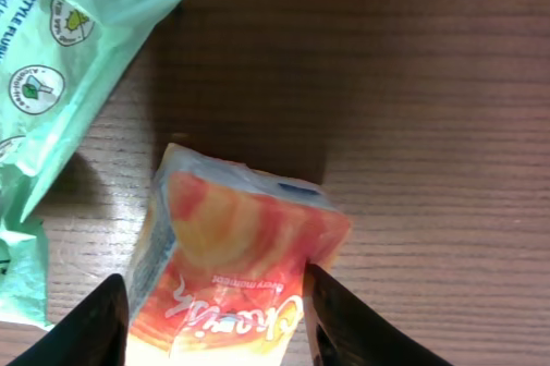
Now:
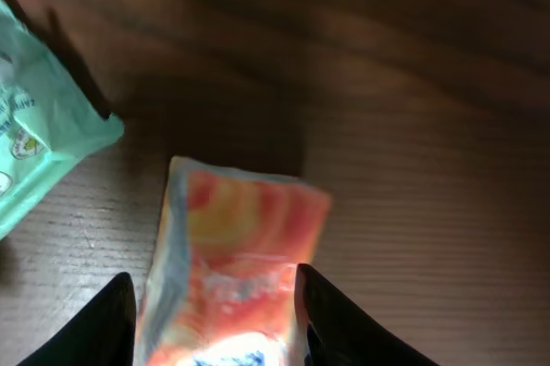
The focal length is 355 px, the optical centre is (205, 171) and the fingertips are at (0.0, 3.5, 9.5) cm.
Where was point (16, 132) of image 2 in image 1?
[51, 2]
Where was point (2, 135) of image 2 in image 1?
[33, 7]
